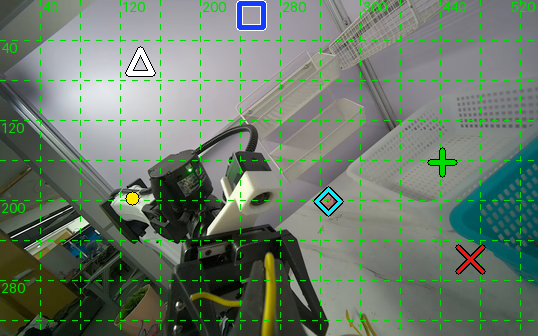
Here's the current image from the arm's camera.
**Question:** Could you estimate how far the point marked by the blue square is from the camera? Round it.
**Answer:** 65 centimetres

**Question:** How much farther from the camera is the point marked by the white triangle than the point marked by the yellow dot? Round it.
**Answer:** 24 centimetres

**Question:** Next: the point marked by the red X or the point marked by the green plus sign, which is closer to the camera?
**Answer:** the point marked by the red X

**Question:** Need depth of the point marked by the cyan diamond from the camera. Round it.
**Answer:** 62 centimetres

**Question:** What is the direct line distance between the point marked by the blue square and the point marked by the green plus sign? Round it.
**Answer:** 70 centimetres

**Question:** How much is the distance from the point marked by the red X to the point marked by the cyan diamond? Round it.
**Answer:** 34 centimetres

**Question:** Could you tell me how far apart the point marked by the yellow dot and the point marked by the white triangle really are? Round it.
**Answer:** 47 centimetres

